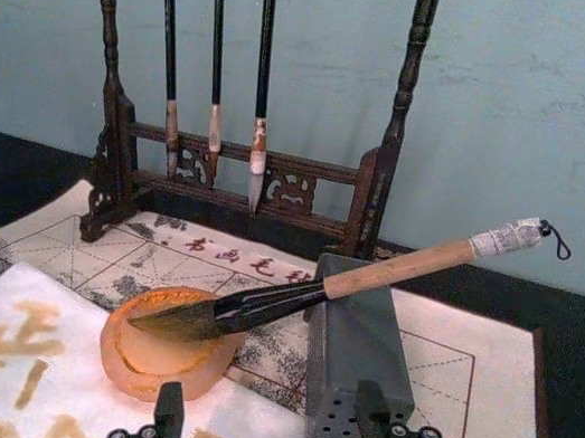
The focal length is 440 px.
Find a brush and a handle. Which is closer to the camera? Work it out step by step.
Brush: pixel (236, 312), depth ≈ 27.8 cm
Handle: pixel (522, 234), depth ≈ 21.6 cm
Comparison: 21.6 < 27.8
Closer to the camera: handle
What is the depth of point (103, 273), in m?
0.387
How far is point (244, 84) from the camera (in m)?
0.474
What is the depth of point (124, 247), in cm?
42.4
